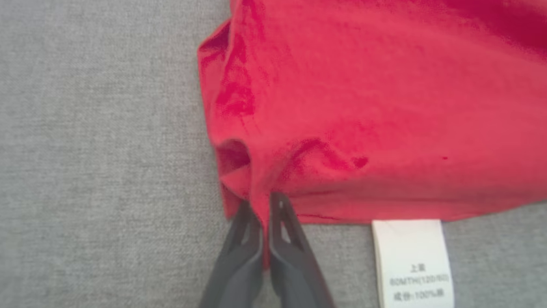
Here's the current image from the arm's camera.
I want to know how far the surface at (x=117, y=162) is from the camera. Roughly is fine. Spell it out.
eleven centimetres
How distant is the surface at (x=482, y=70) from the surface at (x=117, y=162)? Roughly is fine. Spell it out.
fifteen centimetres
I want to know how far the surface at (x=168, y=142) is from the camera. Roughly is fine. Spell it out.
twelve centimetres
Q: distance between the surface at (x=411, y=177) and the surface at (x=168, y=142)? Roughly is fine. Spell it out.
nine centimetres
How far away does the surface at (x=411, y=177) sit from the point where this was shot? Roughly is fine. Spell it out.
eleven centimetres
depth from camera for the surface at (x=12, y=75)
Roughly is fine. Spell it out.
thirteen centimetres
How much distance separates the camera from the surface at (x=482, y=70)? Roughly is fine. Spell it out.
fourteen centimetres
